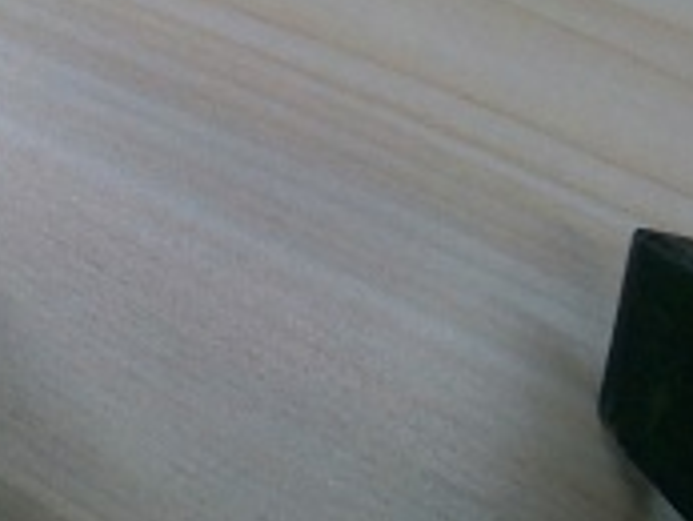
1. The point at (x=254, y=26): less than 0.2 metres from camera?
Yes.
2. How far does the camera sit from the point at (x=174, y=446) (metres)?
0.099 metres.
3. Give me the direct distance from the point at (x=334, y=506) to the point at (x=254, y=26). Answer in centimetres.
6.7 centimetres.
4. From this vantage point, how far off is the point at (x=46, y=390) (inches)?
3.9 inches.
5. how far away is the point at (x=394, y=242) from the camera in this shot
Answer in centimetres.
11.5 centimetres.
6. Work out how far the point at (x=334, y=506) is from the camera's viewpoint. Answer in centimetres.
10.0 centimetres.
